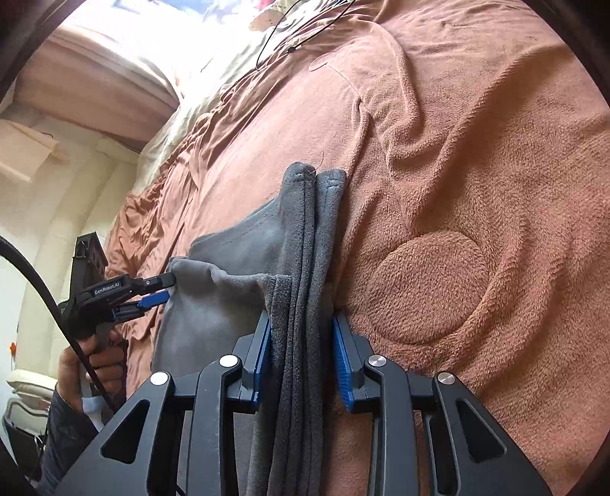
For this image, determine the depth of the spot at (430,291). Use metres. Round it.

About 0.10 m.

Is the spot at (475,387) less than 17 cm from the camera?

Yes.

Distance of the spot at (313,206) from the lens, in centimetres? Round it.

About 13 cm.

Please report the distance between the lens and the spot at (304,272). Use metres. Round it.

About 0.12 m.

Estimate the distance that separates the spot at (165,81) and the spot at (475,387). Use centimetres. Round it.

About 154 cm.

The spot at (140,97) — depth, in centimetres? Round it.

About 92 cm.

